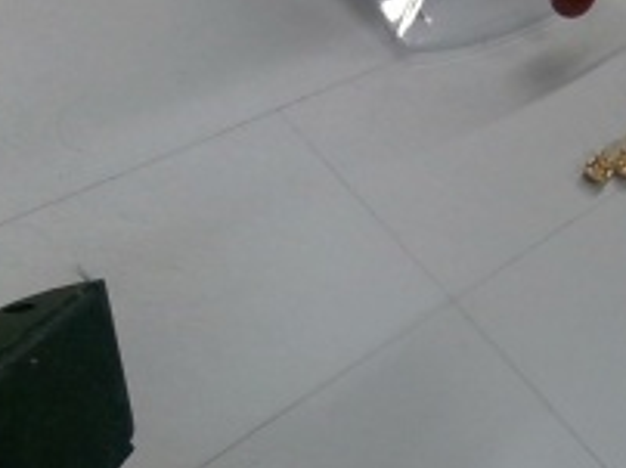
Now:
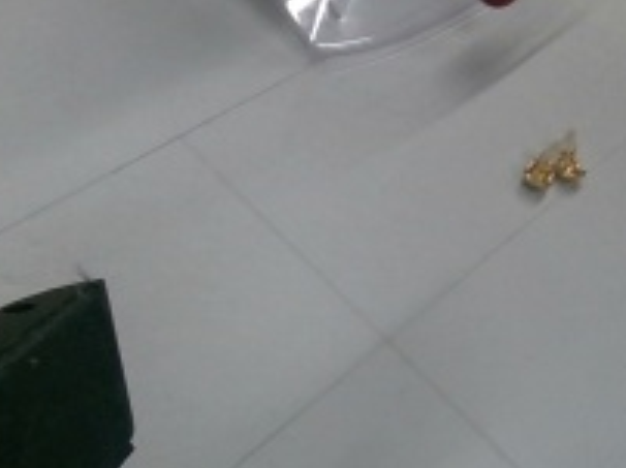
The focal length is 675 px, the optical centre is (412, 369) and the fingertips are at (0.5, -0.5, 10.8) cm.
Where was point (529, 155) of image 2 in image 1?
[590, 151]
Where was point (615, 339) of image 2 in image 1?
out of view
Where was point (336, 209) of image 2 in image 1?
[412, 183]
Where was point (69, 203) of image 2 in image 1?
[179, 156]
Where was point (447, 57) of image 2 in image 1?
[519, 61]
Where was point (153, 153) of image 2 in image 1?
[253, 121]
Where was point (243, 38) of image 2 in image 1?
[337, 32]
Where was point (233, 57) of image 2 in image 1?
[327, 47]
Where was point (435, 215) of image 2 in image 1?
[502, 196]
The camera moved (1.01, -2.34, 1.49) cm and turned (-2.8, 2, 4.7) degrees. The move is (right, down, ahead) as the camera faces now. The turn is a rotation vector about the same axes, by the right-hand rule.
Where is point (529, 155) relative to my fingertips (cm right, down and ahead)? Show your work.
Same point in image 1: (590, 151)
Lens distortion: small
Corrected for the turn = (590, 151) rotated by (2.8, -2, -4.7) degrees = (548, 103)
Parallax in y = 103 - 155 = -52 px
Pixels from centre = 103 - 369 = -266 px
Depth = (focal length × move down - pixels from centre × move ahead) / parallax = (675 × (-2.34) - (-266) × 1.49) / (-52) = (-1579.5 - (-396.34)) / (-52) = -1183.16 / (-52) = 22.8 cm
Right of the camera = (x - centre x) × depth / focal length = (529 - 412) × 22.8 / 675 = 4.0 cm
Down from the camera = (y - centre y) × depth / focal length = (155 - 369) × 22.8 / 675 = -7.2 cm
From the fingertips = (right, down, depth) - fingertips = (4.0, -7.2, 22.8) - (0.5, -0.5, 10.8) = (3.5, -6.7, 12.0) cm
Would closing now pinch that exact spot? no
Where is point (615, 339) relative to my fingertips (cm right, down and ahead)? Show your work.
Same point in image 1: out of view, so can't triangulate
Estimated depth ≈ 20.7 cm
Right of the camera = (x - centre x) × depth / focal length = (615 - 412) × 20.7 / 675 = 6.2 cm
Down from the camera = (y - centre y) × depth / focal length = (339 - 369) × 20.7 / 675 = -0.9 cm
From the fingertips = (right, down, depth) - fingertips = (6.2, -0.9, 20.7) - (0.5, -0.5, 10.8) = (5.7, -0.4, 9.9) cm
Would closing now pinch that exact spot? no
